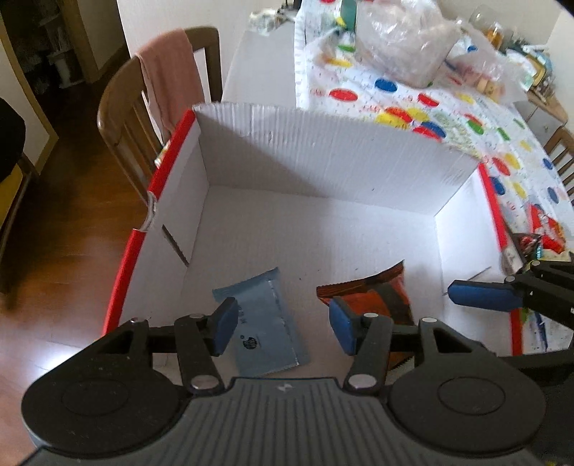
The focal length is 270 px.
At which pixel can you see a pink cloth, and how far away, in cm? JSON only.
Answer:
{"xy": [169, 75], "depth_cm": 48.4}

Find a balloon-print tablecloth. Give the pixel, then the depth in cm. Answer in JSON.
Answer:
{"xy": [413, 108], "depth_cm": 39.7}

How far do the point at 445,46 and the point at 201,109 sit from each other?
18.95 inches

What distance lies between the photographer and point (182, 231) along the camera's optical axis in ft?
0.718

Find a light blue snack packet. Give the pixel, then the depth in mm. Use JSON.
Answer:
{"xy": [266, 323], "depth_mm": 210}

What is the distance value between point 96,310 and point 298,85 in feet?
3.569

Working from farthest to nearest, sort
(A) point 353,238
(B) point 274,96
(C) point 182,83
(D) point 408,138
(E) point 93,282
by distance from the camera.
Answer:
(E) point 93,282 → (C) point 182,83 → (B) point 274,96 → (A) point 353,238 → (D) point 408,138

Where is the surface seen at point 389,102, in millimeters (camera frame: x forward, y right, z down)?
(396, 182, -235)

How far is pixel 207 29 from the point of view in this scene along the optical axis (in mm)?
511

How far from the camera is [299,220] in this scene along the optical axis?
27.7cm

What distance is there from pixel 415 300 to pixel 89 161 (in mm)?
1685

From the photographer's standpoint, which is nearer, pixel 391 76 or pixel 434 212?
pixel 434 212

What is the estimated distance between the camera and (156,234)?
0.170m

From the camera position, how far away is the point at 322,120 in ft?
0.674

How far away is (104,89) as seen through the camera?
5.184 feet

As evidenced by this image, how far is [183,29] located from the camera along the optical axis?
0.454m

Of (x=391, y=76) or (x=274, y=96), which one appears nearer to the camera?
(x=274, y=96)

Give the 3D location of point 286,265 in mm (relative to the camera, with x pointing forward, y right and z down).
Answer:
(255, 3, 26)

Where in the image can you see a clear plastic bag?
(402, 39)

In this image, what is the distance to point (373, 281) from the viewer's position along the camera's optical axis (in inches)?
8.06

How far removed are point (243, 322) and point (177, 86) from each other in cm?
56.7
